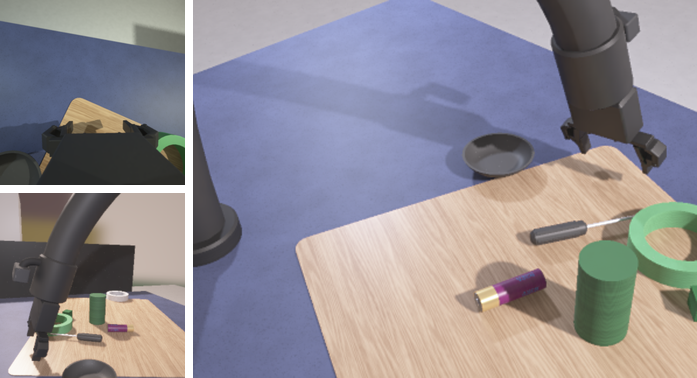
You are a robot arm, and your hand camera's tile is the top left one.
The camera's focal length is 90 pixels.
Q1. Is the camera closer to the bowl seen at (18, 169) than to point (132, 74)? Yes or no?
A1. Yes

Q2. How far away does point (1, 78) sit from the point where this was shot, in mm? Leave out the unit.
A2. 156

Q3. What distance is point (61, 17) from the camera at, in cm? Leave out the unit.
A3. 133.1

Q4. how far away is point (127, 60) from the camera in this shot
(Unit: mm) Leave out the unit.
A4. 198

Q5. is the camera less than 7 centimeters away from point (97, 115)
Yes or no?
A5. No

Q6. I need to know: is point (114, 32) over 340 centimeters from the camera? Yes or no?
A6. No

